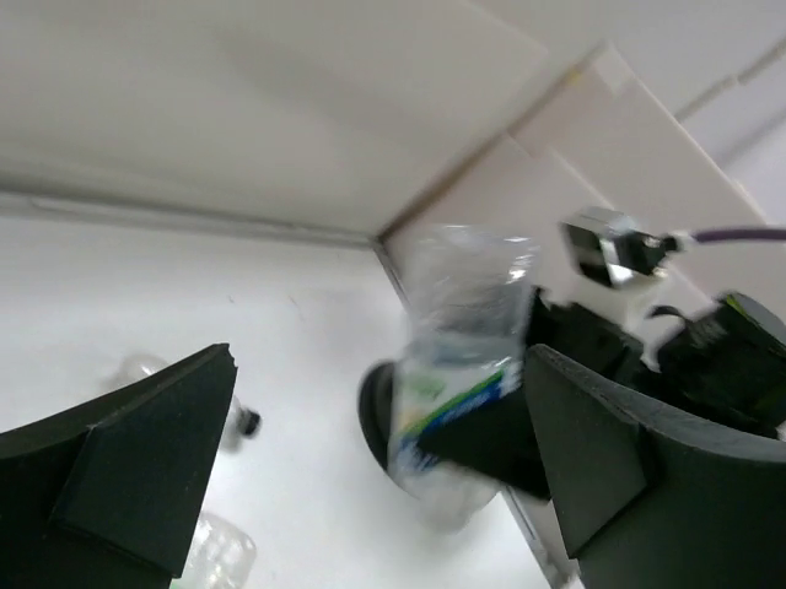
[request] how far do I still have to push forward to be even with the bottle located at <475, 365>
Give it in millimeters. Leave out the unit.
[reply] 46
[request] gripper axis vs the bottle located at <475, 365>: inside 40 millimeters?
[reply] No.
